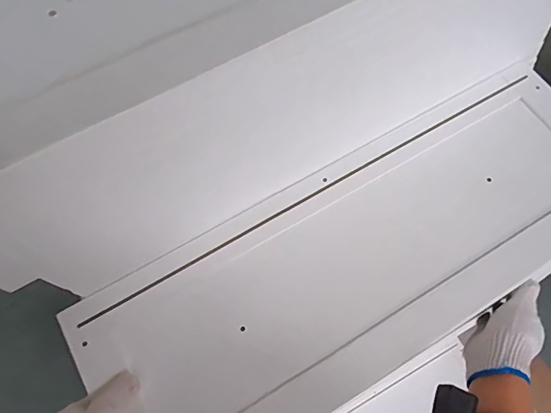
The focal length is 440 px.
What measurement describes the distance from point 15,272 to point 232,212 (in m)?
0.190

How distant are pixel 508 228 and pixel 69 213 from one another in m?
0.406

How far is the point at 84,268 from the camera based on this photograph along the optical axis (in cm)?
42.5

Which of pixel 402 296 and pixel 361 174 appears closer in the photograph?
pixel 402 296

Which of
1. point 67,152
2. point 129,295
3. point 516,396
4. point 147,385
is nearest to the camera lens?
point 67,152

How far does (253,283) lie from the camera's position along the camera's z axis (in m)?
0.447

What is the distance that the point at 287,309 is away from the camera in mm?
433

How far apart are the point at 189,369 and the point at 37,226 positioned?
179 millimetres

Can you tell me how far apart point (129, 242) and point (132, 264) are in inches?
1.62

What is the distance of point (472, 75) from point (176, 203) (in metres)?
0.364

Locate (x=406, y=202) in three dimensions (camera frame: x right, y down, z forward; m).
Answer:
(0.146, -0.004, 0.472)

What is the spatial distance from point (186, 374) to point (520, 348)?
31.9 cm

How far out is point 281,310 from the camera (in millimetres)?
433

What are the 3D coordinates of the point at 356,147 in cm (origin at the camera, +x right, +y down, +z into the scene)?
(9.3, -6.6, 49.2)

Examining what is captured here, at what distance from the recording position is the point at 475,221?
0.447 m

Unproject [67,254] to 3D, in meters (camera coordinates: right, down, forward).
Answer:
(-0.170, 0.042, 0.396)

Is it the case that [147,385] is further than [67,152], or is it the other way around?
[147,385]

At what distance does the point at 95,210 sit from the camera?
37.4 cm

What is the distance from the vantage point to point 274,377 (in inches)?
15.94

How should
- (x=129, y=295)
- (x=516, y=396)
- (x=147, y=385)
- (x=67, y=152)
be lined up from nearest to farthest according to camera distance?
(x=67, y=152)
(x=516, y=396)
(x=147, y=385)
(x=129, y=295)

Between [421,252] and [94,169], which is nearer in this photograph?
[94,169]

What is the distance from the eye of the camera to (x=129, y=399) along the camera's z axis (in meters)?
0.407

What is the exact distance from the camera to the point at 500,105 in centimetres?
50.3
